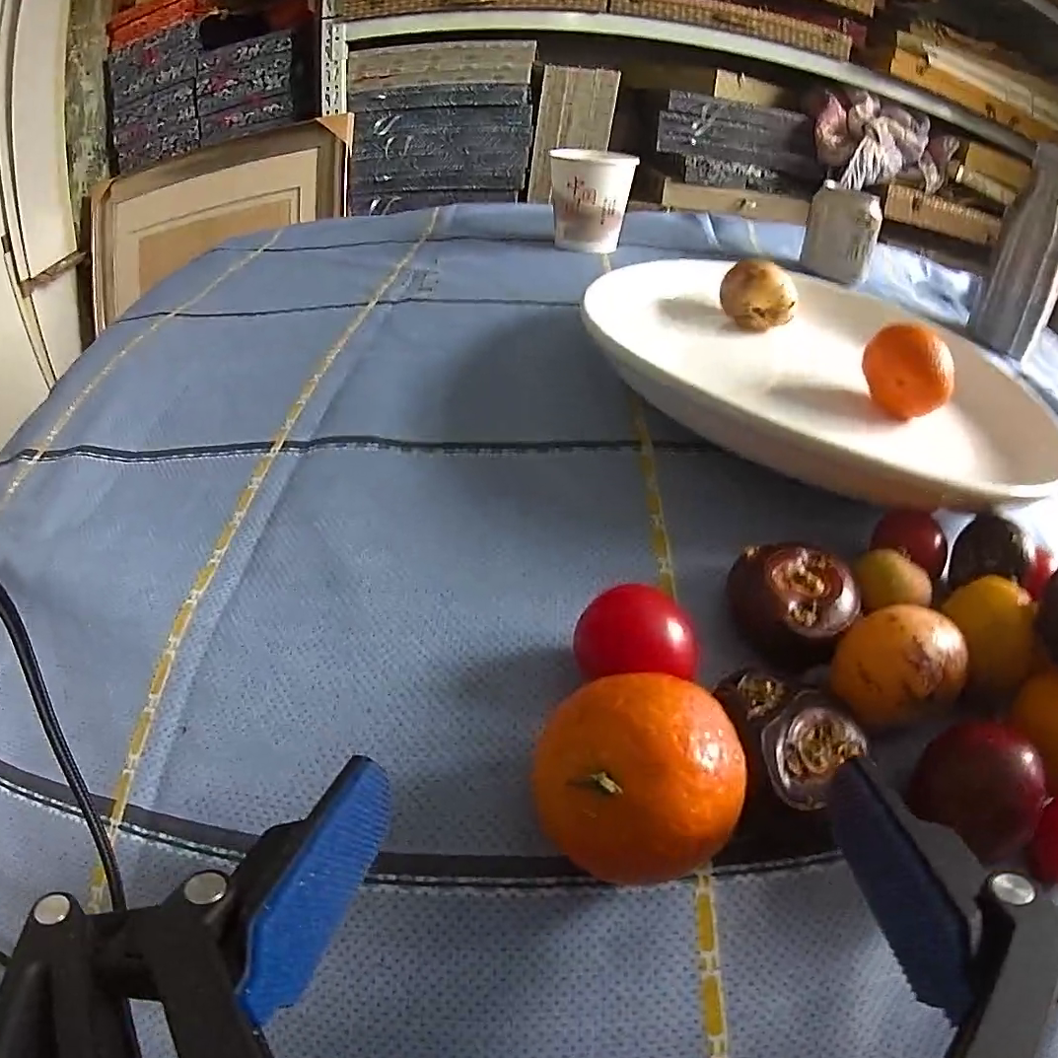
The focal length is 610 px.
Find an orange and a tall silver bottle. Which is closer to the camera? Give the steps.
Orange: pixel (641, 769), depth ≈ 10.9 cm
Tall silver bottle: pixel (1013, 306), depth ≈ 40.2 cm
Compare the depths: 10.9 < 40.2
Closer: orange
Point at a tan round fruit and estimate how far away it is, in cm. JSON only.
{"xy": [898, 667], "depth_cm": 14.2}
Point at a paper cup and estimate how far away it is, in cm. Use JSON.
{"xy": [592, 181], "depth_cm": 39.1}
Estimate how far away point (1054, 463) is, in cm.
22.4
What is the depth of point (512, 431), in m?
0.24
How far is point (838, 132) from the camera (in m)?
0.97
